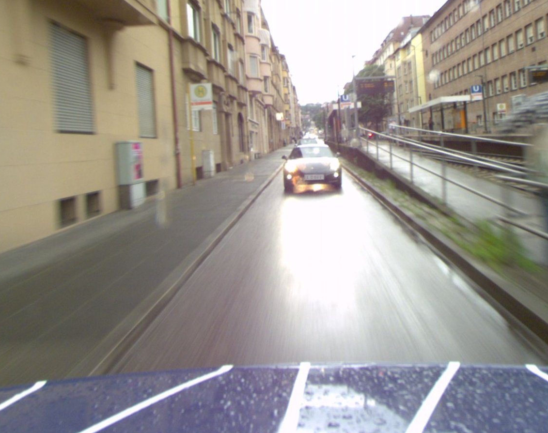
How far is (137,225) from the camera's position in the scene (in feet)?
29.3

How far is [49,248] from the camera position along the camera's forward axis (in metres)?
7.31

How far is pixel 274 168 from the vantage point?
22.2m

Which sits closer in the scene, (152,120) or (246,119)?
(152,120)

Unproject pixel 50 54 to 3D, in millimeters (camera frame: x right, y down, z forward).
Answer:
(-3885, -2867, 7664)

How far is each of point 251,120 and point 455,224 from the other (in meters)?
26.8

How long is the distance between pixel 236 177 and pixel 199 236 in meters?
10.6

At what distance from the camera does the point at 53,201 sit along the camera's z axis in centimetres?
765

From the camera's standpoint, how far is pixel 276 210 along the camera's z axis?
33.8 ft

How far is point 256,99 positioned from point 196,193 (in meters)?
23.7

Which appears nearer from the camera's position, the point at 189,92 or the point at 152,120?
the point at 152,120

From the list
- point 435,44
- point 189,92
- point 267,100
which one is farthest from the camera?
point 435,44

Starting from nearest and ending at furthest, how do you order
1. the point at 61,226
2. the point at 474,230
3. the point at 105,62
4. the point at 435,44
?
the point at 474,230 → the point at 61,226 → the point at 105,62 → the point at 435,44

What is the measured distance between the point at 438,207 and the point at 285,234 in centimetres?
278

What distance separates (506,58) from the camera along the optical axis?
3744 centimetres

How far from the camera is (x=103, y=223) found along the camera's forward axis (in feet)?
30.6

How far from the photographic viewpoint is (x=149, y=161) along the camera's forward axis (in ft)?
39.3

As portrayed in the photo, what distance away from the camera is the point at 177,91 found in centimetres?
1447

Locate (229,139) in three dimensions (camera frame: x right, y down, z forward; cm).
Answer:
(-224, -410, 2308)

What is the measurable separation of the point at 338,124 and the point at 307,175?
2165 cm

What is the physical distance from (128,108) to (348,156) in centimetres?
1565

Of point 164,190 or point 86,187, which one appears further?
point 164,190

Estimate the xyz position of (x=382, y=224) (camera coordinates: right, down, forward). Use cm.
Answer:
(203, 12, 809)
